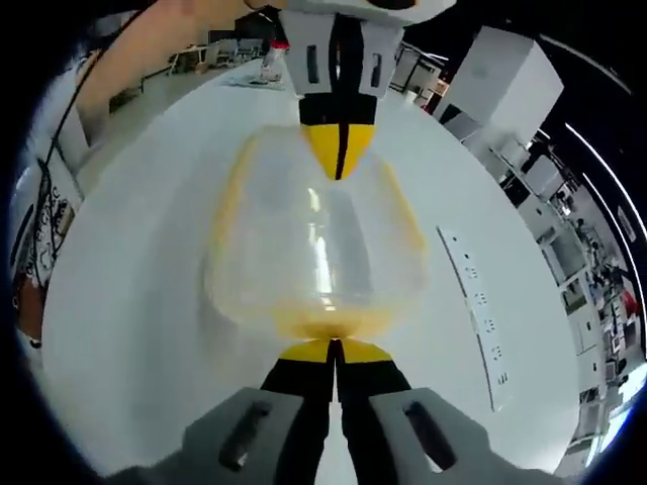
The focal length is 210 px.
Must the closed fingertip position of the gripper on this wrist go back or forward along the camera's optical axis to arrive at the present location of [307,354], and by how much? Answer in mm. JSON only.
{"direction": "back", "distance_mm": 38}

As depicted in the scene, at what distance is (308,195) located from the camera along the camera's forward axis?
0.853 feet

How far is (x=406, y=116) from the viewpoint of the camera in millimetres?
756

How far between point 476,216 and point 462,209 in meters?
0.049

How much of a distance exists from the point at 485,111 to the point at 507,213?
2366 mm

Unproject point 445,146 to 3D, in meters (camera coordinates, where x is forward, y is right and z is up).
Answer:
(0.677, 0.428, 0.384)

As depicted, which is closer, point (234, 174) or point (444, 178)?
point (234, 174)

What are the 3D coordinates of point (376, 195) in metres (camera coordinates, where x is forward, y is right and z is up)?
(0.306, 0.063, 0.075)

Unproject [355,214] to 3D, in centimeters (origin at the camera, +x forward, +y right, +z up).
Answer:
(26.5, 2.7, 3.9)

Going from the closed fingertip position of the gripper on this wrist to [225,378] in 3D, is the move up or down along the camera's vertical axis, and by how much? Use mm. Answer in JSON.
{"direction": "down", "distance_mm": 43}

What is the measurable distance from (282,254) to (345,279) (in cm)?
6.5

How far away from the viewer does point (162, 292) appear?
0.454 ft

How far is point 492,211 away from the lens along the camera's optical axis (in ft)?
1.512

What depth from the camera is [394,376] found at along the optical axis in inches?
2.76

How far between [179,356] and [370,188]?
314mm

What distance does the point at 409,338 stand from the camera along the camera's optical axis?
0.611 feet

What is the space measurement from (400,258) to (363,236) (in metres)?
0.052

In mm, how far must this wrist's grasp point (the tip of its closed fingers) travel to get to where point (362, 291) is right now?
78

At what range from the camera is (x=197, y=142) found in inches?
10.45

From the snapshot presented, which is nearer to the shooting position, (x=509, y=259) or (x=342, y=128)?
(x=342, y=128)

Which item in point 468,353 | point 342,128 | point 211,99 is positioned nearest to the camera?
point 342,128

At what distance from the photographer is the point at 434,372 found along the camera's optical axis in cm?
17.0

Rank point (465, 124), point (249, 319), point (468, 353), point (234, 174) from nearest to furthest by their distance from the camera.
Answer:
point (249, 319) < point (468, 353) < point (234, 174) < point (465, 124)

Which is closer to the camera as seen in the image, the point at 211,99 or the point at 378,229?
the point at 378,229

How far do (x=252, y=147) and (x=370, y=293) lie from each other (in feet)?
0.899

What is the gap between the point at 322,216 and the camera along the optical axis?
246mm

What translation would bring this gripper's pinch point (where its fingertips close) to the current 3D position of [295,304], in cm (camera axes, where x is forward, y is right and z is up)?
(4.9, -4.4, 0.5)
